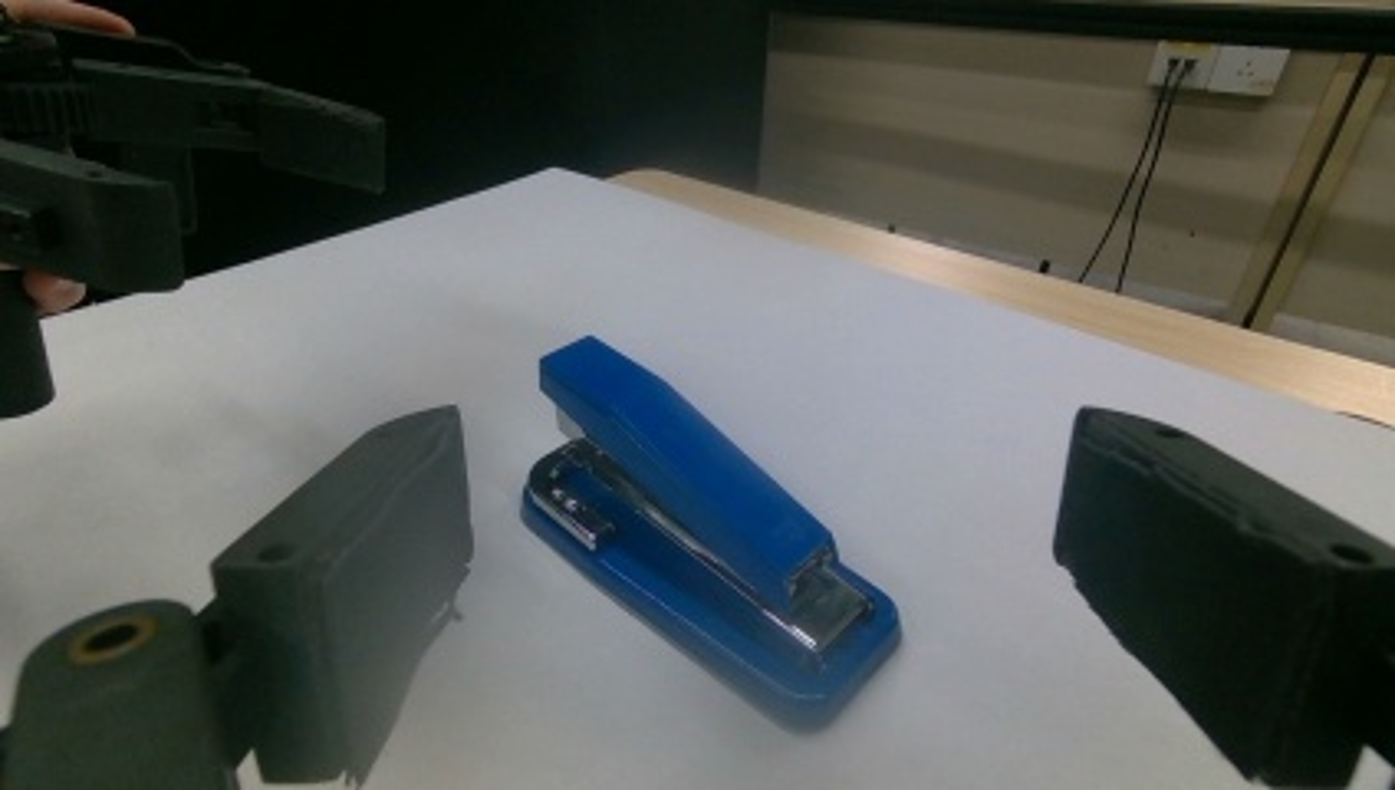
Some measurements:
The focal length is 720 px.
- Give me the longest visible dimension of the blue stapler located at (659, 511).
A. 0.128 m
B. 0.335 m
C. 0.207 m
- A. 0.128 m
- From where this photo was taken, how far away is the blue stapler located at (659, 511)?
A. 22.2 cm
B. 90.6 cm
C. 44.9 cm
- A. 22.2 cm
